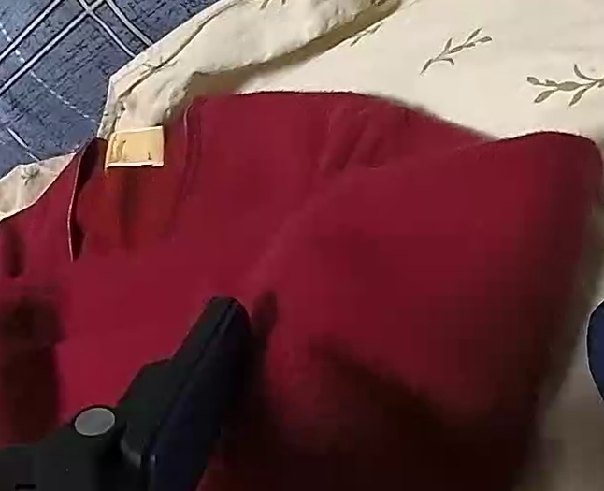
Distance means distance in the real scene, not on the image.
Question: Measure the point at (58, 10) to the point at (21, 85), straight line. Tell me briefly.
Answer: ~7.1 centimetres

Question: Kindly provide the distance between the point at (239, 466) and the point at (363, 129). Tell me briefly.
Answer: Around 11.1 centimetres, point to point.

Question: the depth at the point at (179, 294)? Tell me briefly.
Answer: 20.7 centimetres or so.

Question: So how far away from us is the point at (363, 129) in this picture? Tell me briefly.
Answer: I'd say 17.9 centimetres.

Question: Would you say the point at (21, 85) or the point at (239, 466) is farther from the camera? Tell me briefly.
Answer: I think the point at (21, 85).

Question: the point at (58, 10) further from lens than the point at (225, 463)
Answer: yes

Question: What distance separates the point at (390, 271) from the camera? Tell me briefly.
Answer: It's 12.3 centimetres away.

